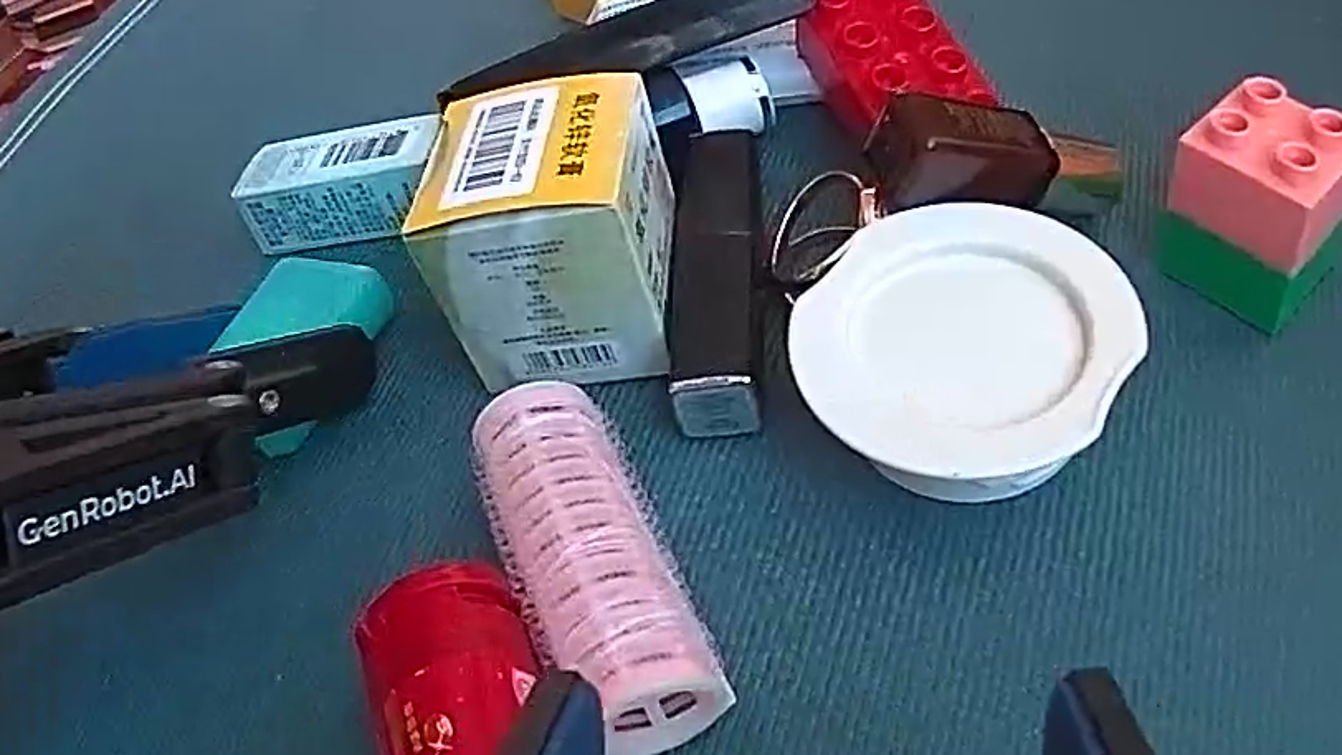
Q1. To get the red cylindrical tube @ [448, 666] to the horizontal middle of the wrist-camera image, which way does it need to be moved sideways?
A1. right

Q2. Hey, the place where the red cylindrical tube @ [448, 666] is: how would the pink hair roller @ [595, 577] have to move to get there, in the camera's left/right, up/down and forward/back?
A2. 0.022 meters to the left, 0.013 meters down, 0.012 meters back

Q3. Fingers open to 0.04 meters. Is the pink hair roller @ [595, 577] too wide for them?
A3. no

